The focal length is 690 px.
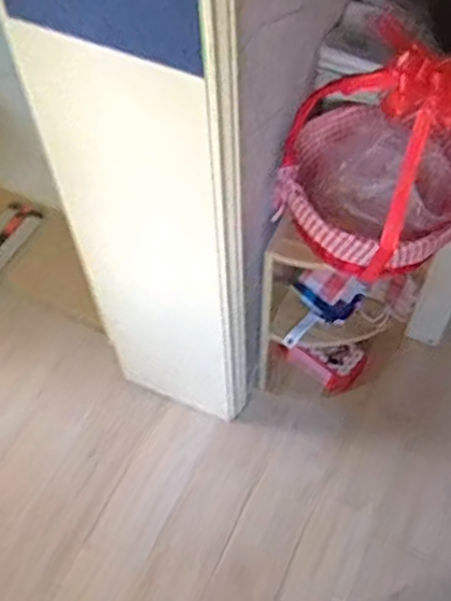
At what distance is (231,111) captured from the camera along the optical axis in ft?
3.132

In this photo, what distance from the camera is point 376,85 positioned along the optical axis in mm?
1002

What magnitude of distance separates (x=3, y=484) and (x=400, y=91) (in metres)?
1.356

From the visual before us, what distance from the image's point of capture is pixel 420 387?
1770 mm

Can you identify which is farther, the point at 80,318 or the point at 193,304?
the point at 80,318

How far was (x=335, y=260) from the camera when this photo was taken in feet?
3.921

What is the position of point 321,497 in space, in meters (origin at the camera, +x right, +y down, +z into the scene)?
(0.233, 0.470, 1.660)

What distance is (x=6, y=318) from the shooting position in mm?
2084

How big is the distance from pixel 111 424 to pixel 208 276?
1.745ft

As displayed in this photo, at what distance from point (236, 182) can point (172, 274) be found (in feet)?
1.386

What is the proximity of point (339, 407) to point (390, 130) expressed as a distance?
0.768m

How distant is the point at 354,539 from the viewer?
1.631 meters

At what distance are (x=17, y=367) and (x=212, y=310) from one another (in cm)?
87.4

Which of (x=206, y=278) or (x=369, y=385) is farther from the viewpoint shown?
(x=369, y=385)

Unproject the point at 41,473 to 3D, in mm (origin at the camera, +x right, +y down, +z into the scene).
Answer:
(-440, 418, 1751)

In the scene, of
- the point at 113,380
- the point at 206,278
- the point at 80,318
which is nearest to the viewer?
the point at 206,278

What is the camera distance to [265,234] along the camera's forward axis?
51.79 inches

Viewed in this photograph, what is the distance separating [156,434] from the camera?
1.723m

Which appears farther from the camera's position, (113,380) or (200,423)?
(113,380)

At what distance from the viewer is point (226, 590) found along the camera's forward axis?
1.608 metres

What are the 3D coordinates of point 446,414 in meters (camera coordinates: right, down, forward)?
(0.577, 0.296, 1.764)

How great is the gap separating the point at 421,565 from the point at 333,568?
8.29 inches

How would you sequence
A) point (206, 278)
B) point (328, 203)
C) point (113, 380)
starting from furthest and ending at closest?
1. point (113, 380)
2. point (206, 278)
3. point (328, 203)
